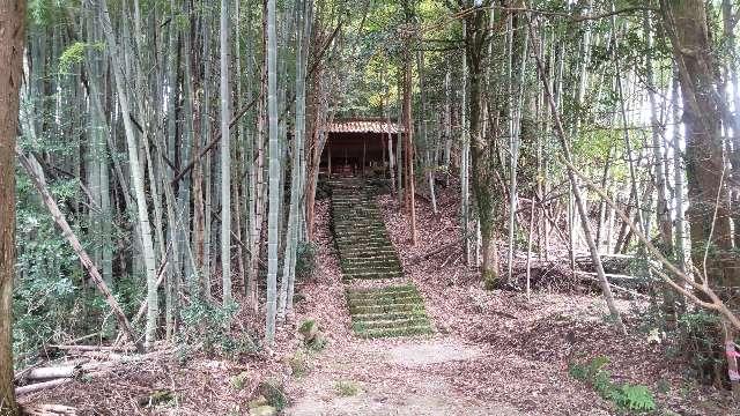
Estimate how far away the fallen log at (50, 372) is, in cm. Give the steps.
Edge pixels: (25, 376), (76, 369)
Physical size ≈ 34.5 cm
Apparent size = √((76 - 25)² + (376 - 369)²) = 51 px
Focal length ≈ 510 px
Distance from the camera = focal length · physical size / apparent size = 510 · 34.5 / 51 = 345.0 cm
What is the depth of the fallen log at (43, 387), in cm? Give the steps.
Edge pixels: (15, 392), (71, 379)
Physical size ≈ 36.6 cm
Apparent size = √((71 - 15)² + (392 - 379)²) = 57 px
Distance from the camera = focal length · physical size / apparent size = 510 · 36.6 / 57 = 327.5 cm
